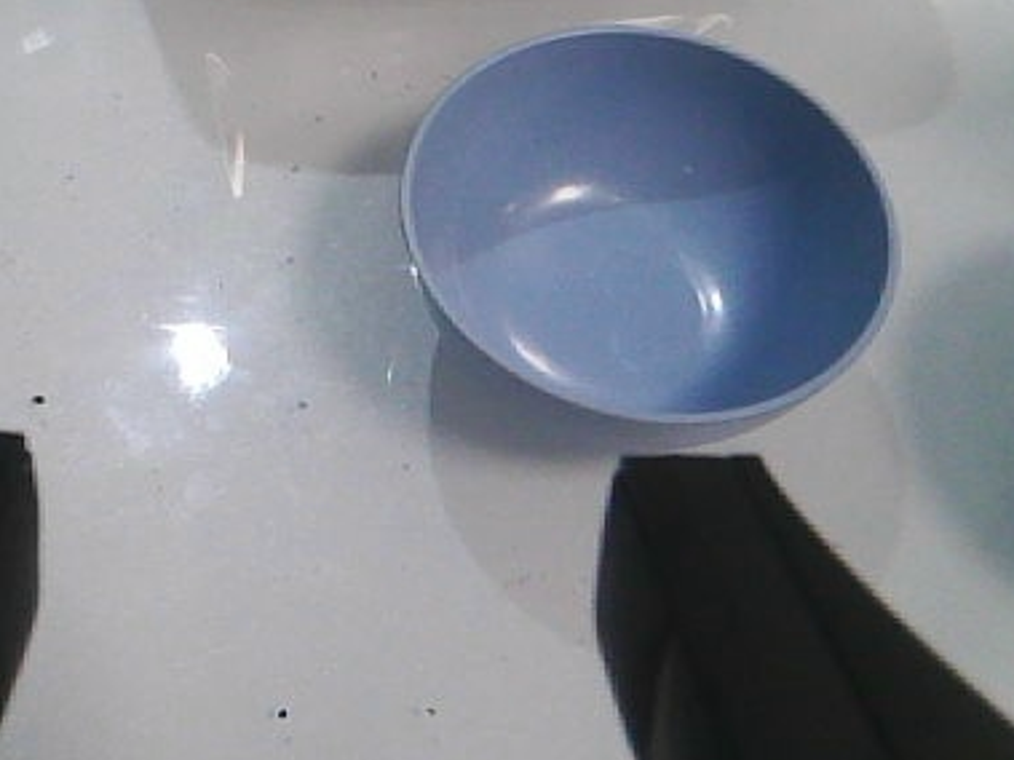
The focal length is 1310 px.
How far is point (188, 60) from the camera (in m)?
0.469
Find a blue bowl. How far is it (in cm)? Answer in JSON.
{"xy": [654, 220], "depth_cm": 41.8}
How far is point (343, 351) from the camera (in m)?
0.399
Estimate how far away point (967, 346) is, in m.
0.403
